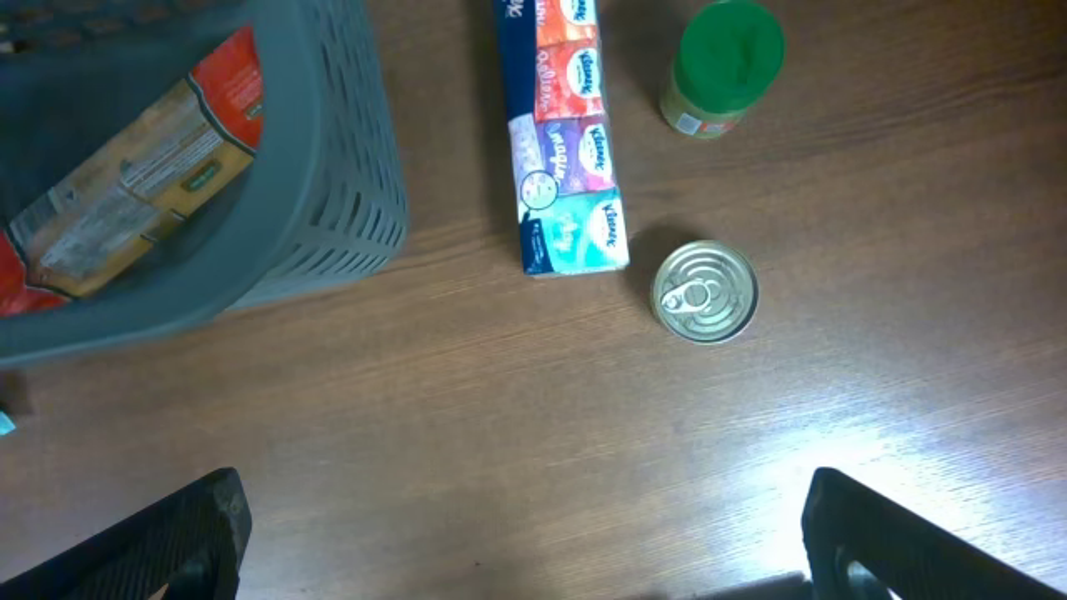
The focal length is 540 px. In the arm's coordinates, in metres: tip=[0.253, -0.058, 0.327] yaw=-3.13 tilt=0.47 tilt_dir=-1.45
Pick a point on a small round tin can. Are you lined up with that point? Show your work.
Small round tin can: at (706, 289)
Spot straight below the gripper: (555, 358)
Offset right in the image ≈ 0.111 m
Offset up in the image ≈ 0.054 m
Image right, in the arm's axes = (cos(yaw), sin(yaw)) = (cos(-3.13), sin(-3.13)) = (-1.000, -0.012)
Image up, in the arm's axes = (-sin(yaw), cos(yaw)) = (0.012, -1.000)
Move = offset right × image right + offset up × image up = 0.111 × (-1.000, -0.012) + 0.054 × (0.012, -1.000) = (-0.110, -0.055) m
Target = tip + move = (0.253, -0.058) + (-0.110, -0.055) = (0.143, -0.113) m
Length of the move = √((-0.110)² + (-0.055)²) = 0.123 m
Lined up (within 0.02 m)? 0.123 ≥ 0.02, so no
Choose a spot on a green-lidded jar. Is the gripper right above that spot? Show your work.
Green-lidded jar: at (731, 52)
Spot straight below the gripper: (555, 358)
Offset right in the image ≈ 0.114 m
Offset up in the image ≈ 0.204 m
Image right, in the arm's axes = (cos(yaw), sin(yaw)) = (cos(-3.13), sin(-3.13)) = (-1.000, -0.012)
Image up, in the arm's axes = (-sin(yaw), cos(yaw)) = (0.012, -1.000)
Move = offset right × image right + offset up × image up = 0.114 × (-1.000, -0.012) + 0.204 × (0.012, -1.000) = (-0.112, -0.205) m
Target = tip + move = (0.253, -0.058) + (-0.112, -0.205) = (0.141, -0.263) m
Length of the move = √((-0.112)² + (-0.205)²) = 0.234 m
Lined up (within 0.02 m)? 0.234 ≥ 0.02, so no
